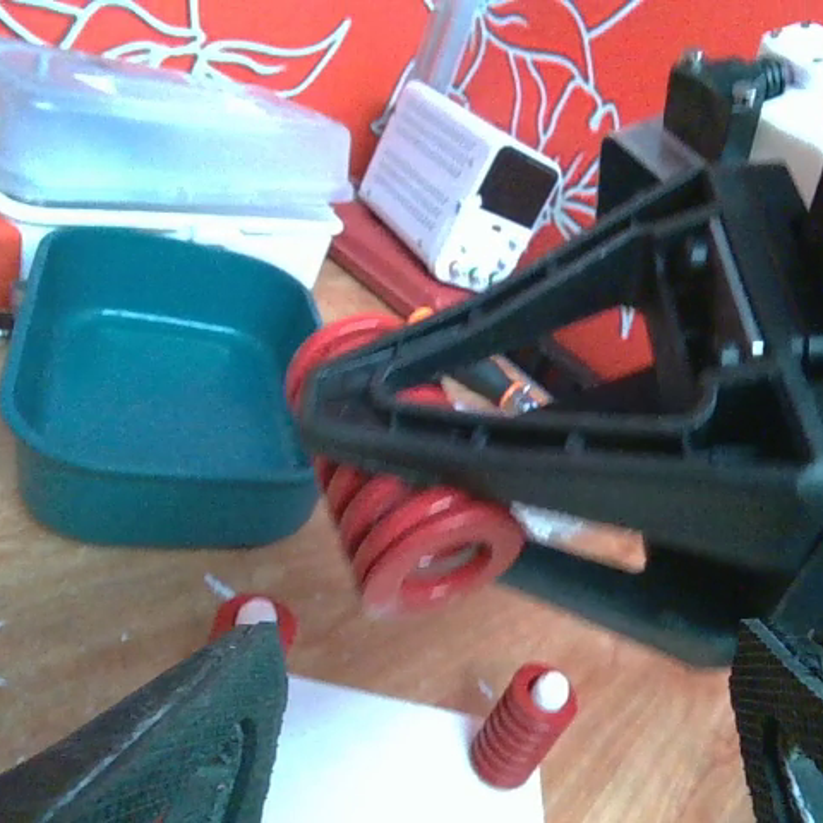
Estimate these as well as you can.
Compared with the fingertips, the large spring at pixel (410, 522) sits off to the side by 1.5cm to the left.
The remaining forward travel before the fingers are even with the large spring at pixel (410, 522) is 1.4cm.
